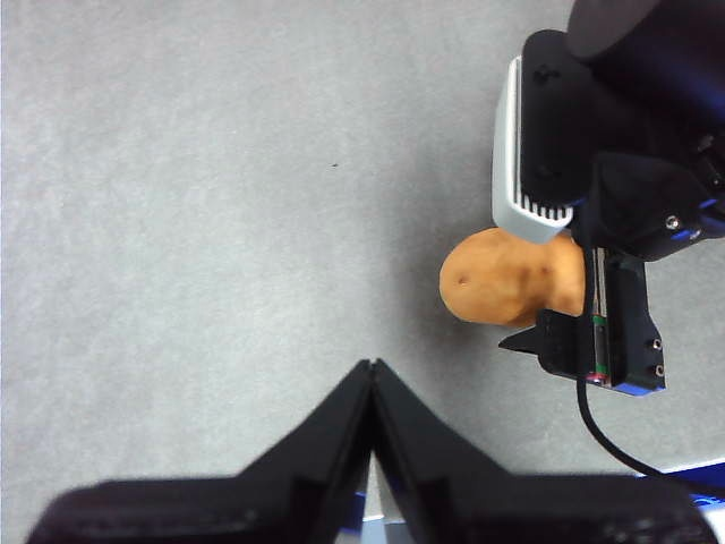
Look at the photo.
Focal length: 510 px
Now find how far the potato near (x=497, y=278) is from the table near (x=170, y=170). Answer in cm.
29.9
What's the range from the camera to the table near (x=170, y=170) (cm)?
43.9
Give me the range from the camera to the potato near (x=497, y=278). Answer in cm.
28.7
checking depth order, the spot at pixel (x=685, y=228) or the spot at pixel (x=317, y=516) nearer the camera?
spot at pixel (x=317, y=516)
How far away does the spot at pixel (x=252, y=254) sit from the point where this was shot (cm)?
40.0
What's the distance from my viewpoint to the spot at pixel (x=189, y=253) (cm)?
41.2
Estimate how far from the lens the spot at pixel (x=287, y=479) is. Answer in cm.
5.7
Please tell me the depth of the spot at pixel (x=508, y=235) as seen from the camera. Answer in cm.
29.7
